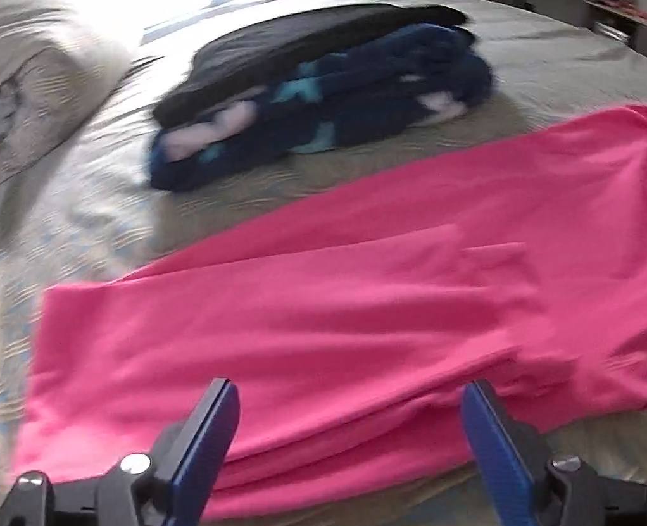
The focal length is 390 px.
How far away from the viewer does the spot at pixel (x=331, y=390) sit?
A. 26.5 cm B. 47.0 cm C. 14.9 cm D. 83.2 cm
-> C.
Would you say the spot at pixel (x=645, y=216) sits under 10 cm away from the camera?
A. Yes B. No
-> B.
Give me the depth of the spot at pixel (x=498, y=470).
A. 7.4 cm B. 3.6 cm C. 15.2 cm
-> A.
